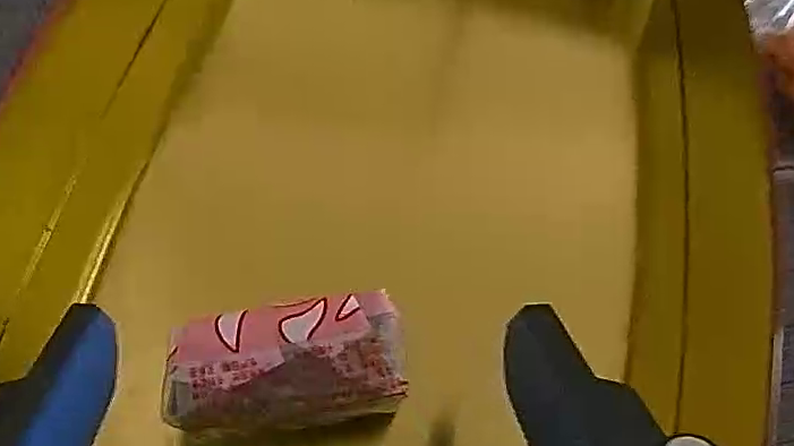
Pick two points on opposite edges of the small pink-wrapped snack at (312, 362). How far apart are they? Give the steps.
Actual size: about 4.8 cm
Edge pixels: (165, 389), (402, 346)
Size in the image = sqrt((402 - 165)^2 + (389 - 346)^2) = 241 px
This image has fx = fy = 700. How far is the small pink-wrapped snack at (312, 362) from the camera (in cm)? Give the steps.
Distance = focal length * actual size / size in the image = 700 * 4.8 / 241 = 13.9 cm
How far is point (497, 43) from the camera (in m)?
0.221
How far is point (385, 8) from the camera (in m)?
0.231
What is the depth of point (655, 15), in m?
0.229
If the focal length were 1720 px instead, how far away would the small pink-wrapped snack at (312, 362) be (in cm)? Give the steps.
Distance = focal length * actual size / size in the image = 1720 * 4.8 / 241 = 34.3 cm
